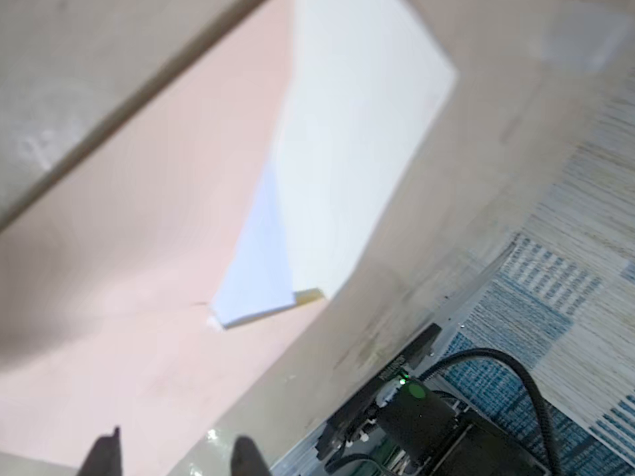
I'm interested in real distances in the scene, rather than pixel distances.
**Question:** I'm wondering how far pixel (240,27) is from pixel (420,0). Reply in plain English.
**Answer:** It comes to 7.2 cm.

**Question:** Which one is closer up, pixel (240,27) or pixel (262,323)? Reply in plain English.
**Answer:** Should be pixel (240,27).

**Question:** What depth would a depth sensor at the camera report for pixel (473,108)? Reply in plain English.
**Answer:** Around 23.2 cm.

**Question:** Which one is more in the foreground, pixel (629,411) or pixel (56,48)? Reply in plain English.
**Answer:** Pixel (56,48) is closest.

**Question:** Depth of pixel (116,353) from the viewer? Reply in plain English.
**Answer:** Roughly 11.4 cm.

